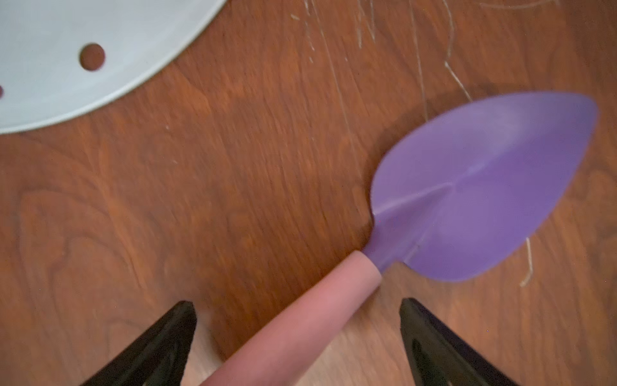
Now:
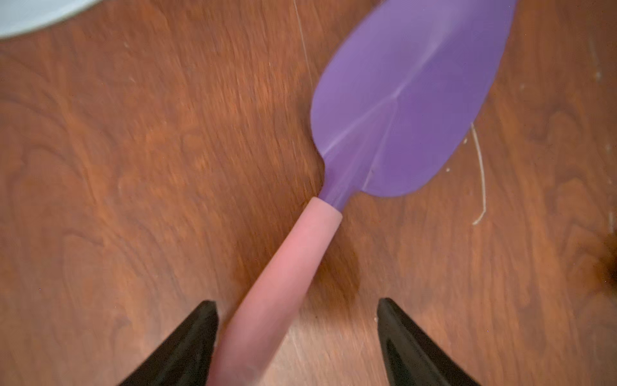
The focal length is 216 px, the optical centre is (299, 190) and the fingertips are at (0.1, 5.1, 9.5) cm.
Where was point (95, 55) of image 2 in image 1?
[137, 140]
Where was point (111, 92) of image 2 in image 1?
[154, 175]
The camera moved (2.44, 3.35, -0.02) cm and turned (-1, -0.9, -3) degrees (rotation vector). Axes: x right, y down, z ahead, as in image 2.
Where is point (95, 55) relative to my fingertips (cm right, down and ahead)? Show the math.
Match in image 1: (137, 140)
Lens distortion: small
Without the rotation = (137, 140) rotated by (1, 0.9, 3) degrees = (144, 128)
Shift in y = 128 - 55 = 73 px
Pixels from centre = 128 - 190 = -62 px
Depth = (focal length * move down - pixels from centre * move ahead) / shift = (216 * 3.35 - (-62) * (-0.02)) / 73 = (723.6 - 1.24) / 73 = 722.36 / 73 = 9.9 cm
Right of the camera ≈ -9.3 cm
Down from the camera ≈ -5.8 cm
From the fingertips = (right, down, depth) - fingertips = (-9.3, -5.8, 9.9) - (0.1, 5.1, 9.5) = (-9.4, -10.9, 0.4) cm
Would the fingertips close on that exact spot? no
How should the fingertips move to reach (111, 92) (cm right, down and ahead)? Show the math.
Match in image 1: (154, 175)
Lens distortion: small
Without the rotation = (154, 175) rotated by (1, 0.9, 3) degrees = (160, 164)
Shift in y = 164 - 92 = 72 px
Pixels from centre = 164 - 190 = -26 px
Depth = (focal length * move down - pixels from centre * move ahead) / shift = (216 * 3.35 - (-26) * (-0.02)) / 72 = (723.6 - 0.52) / 72 = 723.08 / 72 = 10.0 cm
Right of the camera ≈ -8.7 cm
Down from the camera ≈ -4.2 cm
From the fingertips = (right, down, depth) - fingertips = (-8.7, -4.2, 10.0) - (0.1, 5.1, 9.5) = (-8.8, -9.3, 0.5) cm
Would the fingertips close on that exact spot? no
